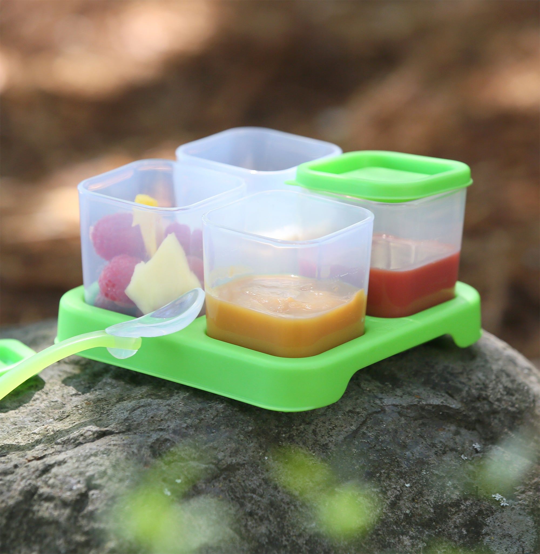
Side to side, the width of the yellow fruit piece @ (162, 277) is about 3 cm.
The real width of the container with fruit @ (147, 232) is roughly 7 cm.
The raspberry @ (117, 237) is approximately 2 cm in width.
The overall length of the clear square food container @ (402, 222) works out to 7 cm.
The clear square food container @ (402, 222) sits 47 cm from the camera.
